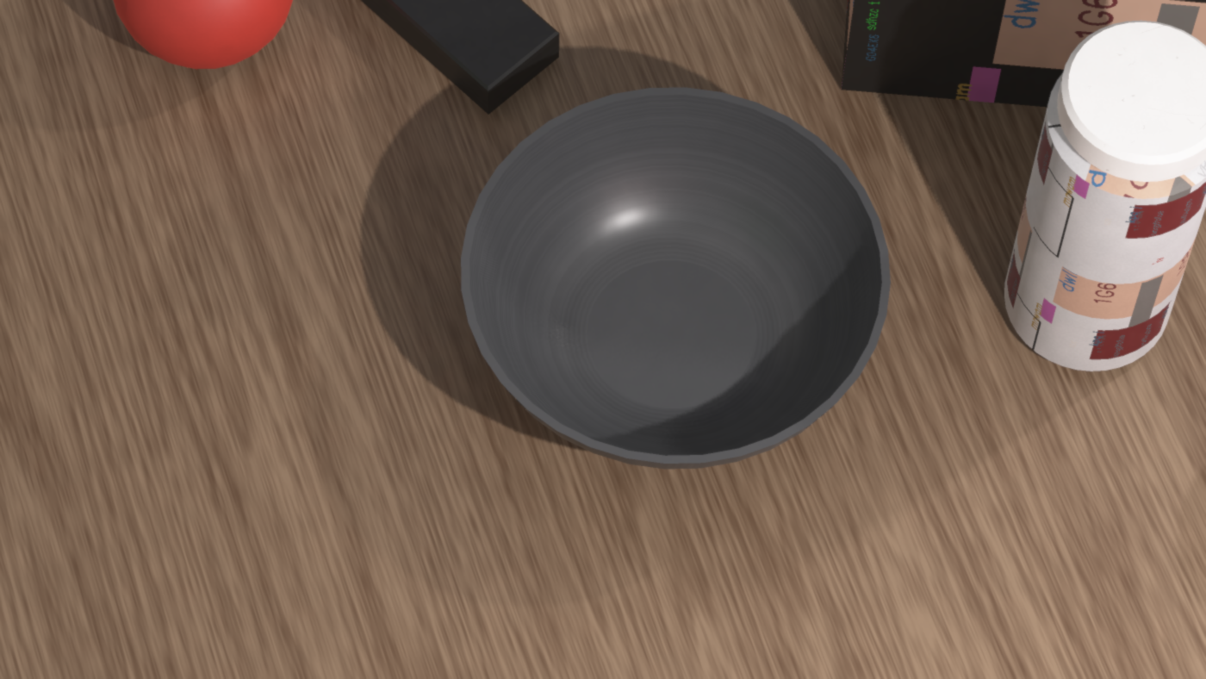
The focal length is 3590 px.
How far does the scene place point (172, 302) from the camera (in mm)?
1296

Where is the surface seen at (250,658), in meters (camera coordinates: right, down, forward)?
(-0.121, 0.110, 1.231)

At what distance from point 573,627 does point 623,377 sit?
97 millimetres

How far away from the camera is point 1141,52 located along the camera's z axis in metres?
1.18

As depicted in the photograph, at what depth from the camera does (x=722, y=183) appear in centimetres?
130.0

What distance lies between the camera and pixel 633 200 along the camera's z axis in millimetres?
1302

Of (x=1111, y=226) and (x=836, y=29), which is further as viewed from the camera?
(x=836, y=29)

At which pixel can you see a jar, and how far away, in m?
[1112,197], 1.176 m

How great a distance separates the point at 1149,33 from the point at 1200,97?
29 millimetres

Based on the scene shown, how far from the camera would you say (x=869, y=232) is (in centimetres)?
125.9

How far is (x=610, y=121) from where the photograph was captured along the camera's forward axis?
1.28m

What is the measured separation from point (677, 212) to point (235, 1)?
0.18m

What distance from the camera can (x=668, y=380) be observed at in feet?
4.20

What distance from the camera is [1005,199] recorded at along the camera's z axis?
1.32m

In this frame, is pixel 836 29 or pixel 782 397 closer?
pixel 782 397

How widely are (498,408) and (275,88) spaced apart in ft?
0.52

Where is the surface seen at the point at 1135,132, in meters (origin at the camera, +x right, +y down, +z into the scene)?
(0.173, -0.067, 1.162)

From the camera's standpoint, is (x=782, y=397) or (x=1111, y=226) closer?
(x=1111, y=226)
